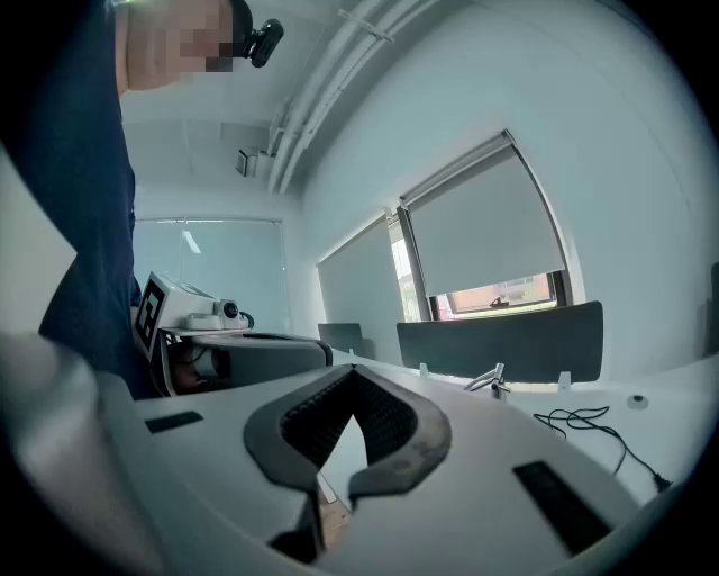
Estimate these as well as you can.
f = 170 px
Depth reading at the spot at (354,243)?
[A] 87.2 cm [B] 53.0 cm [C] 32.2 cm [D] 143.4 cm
D

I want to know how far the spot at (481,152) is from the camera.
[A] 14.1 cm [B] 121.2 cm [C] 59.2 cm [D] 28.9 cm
C

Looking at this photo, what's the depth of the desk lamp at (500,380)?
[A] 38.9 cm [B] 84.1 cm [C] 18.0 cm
C

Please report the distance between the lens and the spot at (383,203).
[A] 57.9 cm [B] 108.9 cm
B

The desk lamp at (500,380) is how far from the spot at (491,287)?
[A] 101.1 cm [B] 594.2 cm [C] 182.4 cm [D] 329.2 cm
A

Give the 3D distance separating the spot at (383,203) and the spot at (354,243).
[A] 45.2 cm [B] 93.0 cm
A

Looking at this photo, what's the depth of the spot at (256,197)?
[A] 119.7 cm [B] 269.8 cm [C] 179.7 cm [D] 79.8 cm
C

